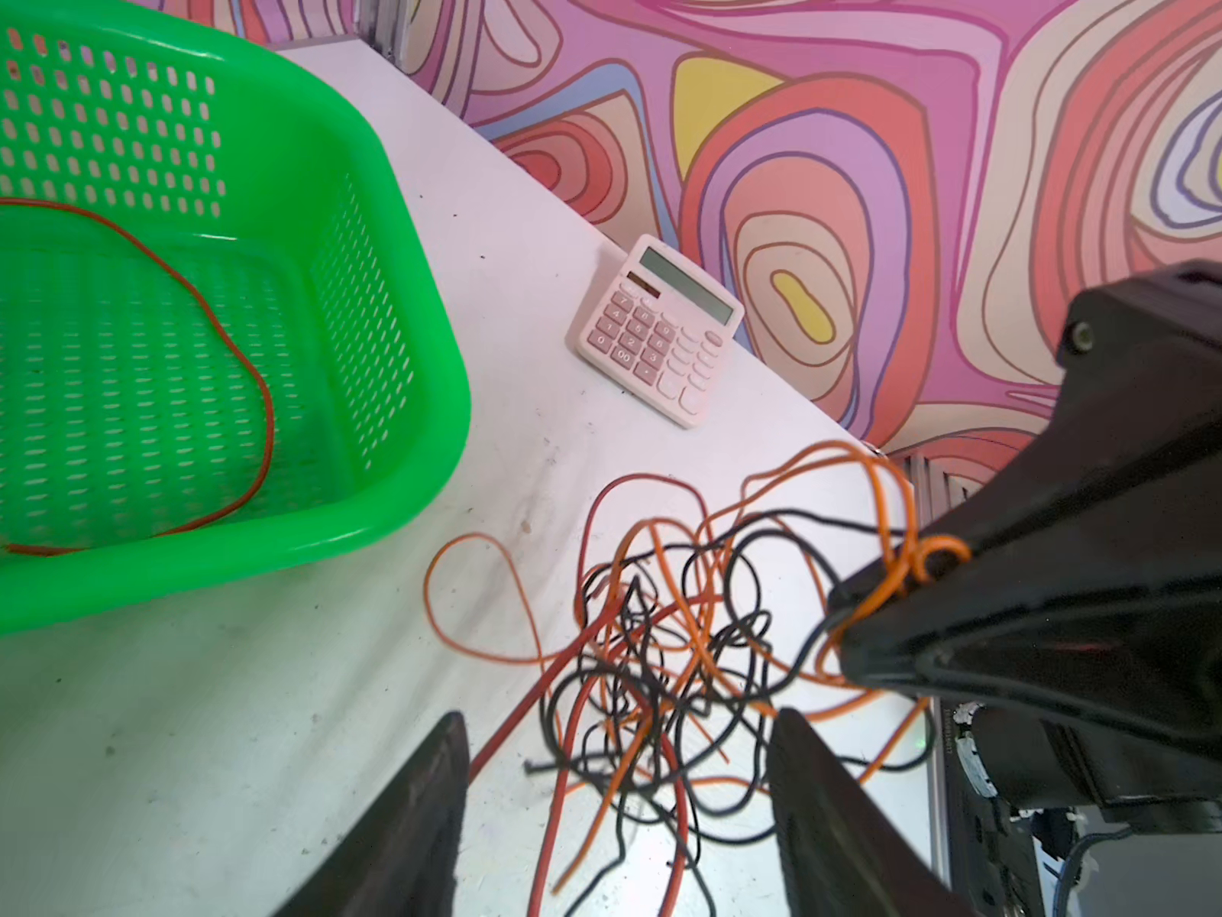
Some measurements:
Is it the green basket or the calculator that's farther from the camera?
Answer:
calculator
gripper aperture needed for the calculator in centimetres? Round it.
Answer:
12
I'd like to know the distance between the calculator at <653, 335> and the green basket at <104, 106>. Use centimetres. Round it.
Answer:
34
